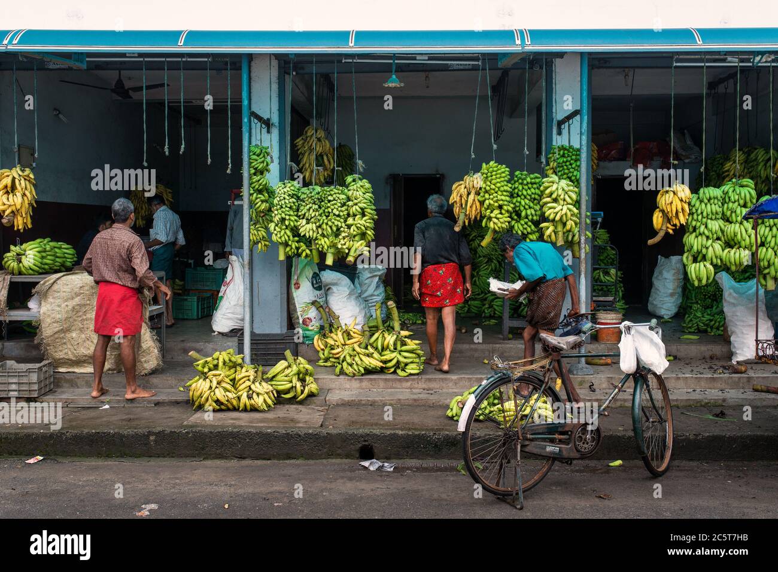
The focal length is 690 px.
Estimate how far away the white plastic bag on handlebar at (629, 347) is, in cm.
482.0
